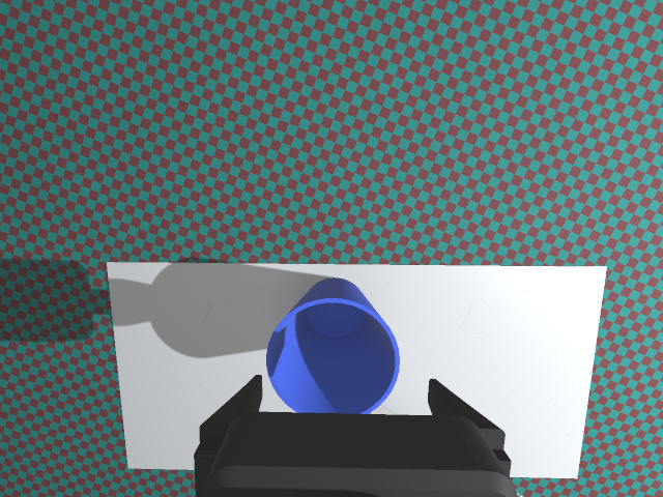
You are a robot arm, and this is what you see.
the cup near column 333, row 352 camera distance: 0.301 m
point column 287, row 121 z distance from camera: 0.300 m
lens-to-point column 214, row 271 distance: 0.323 m
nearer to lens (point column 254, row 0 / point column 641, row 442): Point column 254, row 0
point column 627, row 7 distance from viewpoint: 0.279 m
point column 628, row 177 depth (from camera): 0.301 m
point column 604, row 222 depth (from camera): 0.308 m
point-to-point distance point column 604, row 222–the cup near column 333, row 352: 0.279 m
